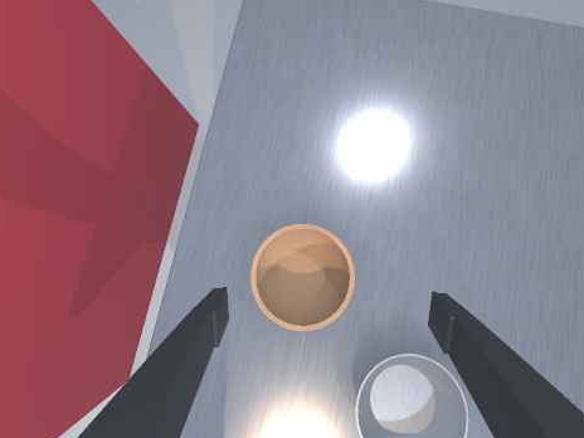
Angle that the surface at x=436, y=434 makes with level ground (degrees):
50
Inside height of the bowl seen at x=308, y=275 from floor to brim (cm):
3.8
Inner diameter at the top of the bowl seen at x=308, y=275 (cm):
7.5
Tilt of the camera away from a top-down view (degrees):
4
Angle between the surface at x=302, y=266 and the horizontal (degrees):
0
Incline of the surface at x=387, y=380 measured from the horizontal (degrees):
0
